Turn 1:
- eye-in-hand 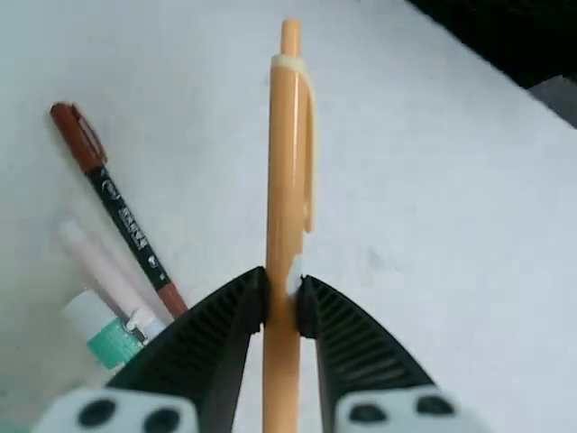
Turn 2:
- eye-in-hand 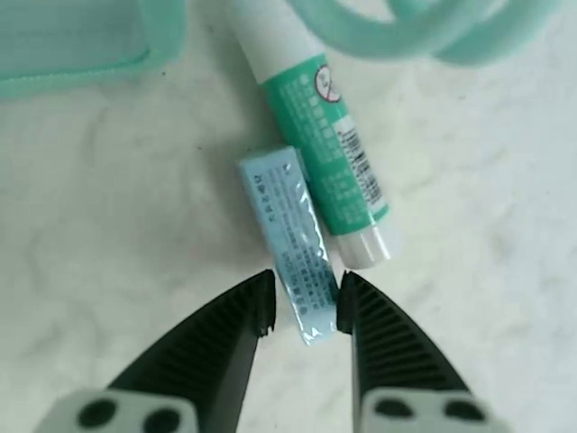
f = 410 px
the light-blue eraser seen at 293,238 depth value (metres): 0.128
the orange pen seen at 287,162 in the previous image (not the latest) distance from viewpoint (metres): 0.128
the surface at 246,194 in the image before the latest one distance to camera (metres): 0.251
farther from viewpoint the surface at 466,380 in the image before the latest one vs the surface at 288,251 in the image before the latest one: surface at 466,380 in the image before the latest one
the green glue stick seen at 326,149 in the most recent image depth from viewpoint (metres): 0.126
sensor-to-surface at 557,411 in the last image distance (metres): 0.179
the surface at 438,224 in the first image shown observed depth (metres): 0.275
